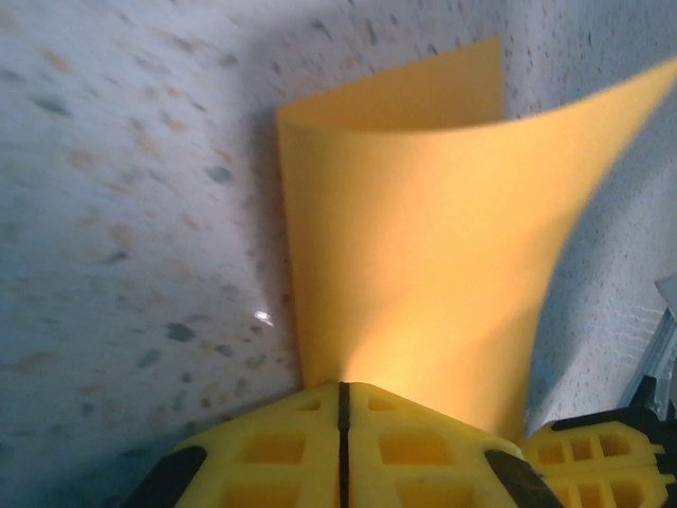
The camera sees point column 407, row 61 at a depth of 9.4 cm.
Taking depth into account, point column 633, row 233 and point column 428, row 430 are 28.5 cm apart.
A string stretched from point column 266, row 430 to point column 607, row 453 would measure 16.1 cm.
The camera is separated from point column 607, row 453 by 16.3 cm.
In the comparison between point column 633, row 233 and point column 395, row 83, the closer to the camera is point column 395, row 83.
As for point column 432, row 241 and point column 266, row 430, the farther away is point column 432, row 241.
The actual distance between point column 407, row 61 and point column 432, row 241 is close to 4.2 cm.
Point column 428, row 430 has a depth from the camera of 6.8 cm.
